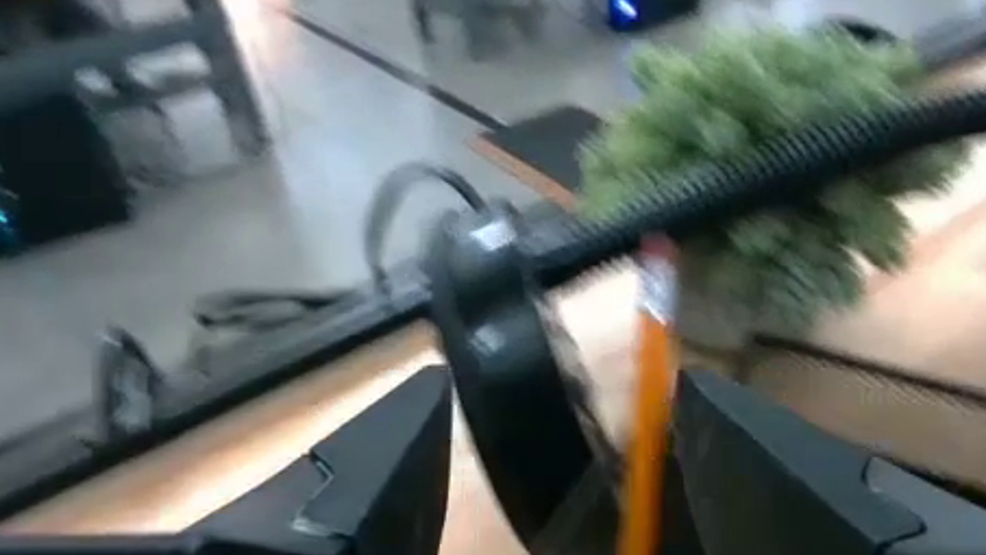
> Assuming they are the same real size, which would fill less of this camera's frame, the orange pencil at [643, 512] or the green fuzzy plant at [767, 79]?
the green fuzzy plant
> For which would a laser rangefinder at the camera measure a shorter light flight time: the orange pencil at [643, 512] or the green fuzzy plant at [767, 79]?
the orange pencil
